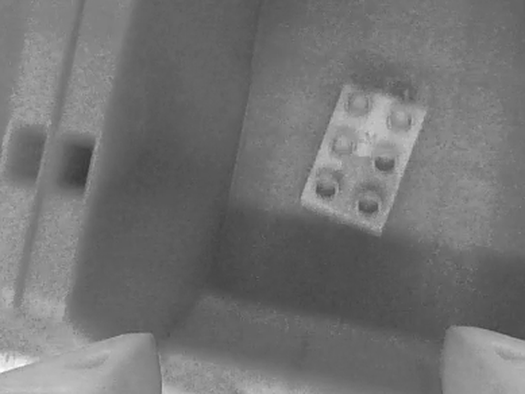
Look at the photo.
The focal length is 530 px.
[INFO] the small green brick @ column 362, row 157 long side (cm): 4.9
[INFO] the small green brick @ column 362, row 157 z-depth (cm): 18.9
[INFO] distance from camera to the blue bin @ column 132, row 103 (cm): 11.8
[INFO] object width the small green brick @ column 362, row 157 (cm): 3.1
